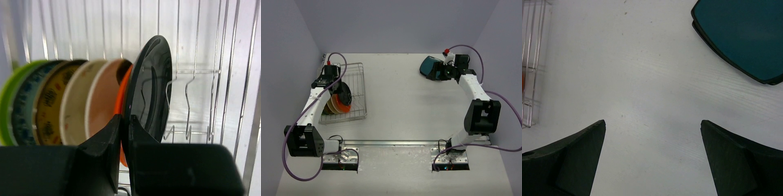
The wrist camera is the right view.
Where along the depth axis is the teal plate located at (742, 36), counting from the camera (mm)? Roughly 248 mm
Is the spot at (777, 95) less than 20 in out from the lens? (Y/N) Y
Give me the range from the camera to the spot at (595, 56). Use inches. Roughly 15.4 in
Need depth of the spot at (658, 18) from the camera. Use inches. Roughly 12.9 in
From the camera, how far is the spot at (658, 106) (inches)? Roughly 12.8 in
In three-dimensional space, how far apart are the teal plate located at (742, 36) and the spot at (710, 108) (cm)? Roughly 12.6 cm
